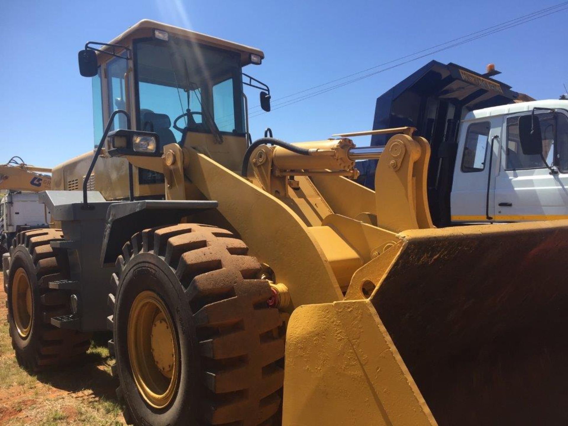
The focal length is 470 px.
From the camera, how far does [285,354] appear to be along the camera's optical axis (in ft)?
7.09

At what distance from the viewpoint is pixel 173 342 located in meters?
2.83

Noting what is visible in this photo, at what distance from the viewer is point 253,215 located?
10.6 feet

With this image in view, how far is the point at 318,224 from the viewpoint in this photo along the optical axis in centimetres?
412

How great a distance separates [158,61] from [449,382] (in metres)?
3.65

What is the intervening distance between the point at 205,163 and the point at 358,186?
5.13 ft

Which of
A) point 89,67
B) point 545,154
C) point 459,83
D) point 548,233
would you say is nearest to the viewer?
point 548,233

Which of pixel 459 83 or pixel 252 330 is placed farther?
pixel 459 83

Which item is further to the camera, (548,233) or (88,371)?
(88,371)

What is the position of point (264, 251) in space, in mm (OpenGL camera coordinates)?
(-126, -257, -3121)

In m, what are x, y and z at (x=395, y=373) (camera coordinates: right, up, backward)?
(0.41, -0.59, -1.73)

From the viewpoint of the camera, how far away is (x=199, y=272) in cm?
264

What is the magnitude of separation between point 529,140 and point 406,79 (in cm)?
194

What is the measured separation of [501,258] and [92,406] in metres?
3.30

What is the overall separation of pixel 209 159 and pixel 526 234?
7.59ft

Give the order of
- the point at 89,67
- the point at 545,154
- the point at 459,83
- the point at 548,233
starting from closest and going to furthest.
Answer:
the point at 548,233 → the point at 89,67 → the point at 545,154 → the point at 459,83

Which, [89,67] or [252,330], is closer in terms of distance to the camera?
[252,330]

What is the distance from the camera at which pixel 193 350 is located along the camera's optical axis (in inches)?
98.9

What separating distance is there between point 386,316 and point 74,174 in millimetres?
4924

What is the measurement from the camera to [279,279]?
299 cm

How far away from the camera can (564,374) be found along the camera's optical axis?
2871 mm

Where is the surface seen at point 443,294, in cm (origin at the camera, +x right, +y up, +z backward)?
(75, -39, -223)

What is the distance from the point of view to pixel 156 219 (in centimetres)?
352
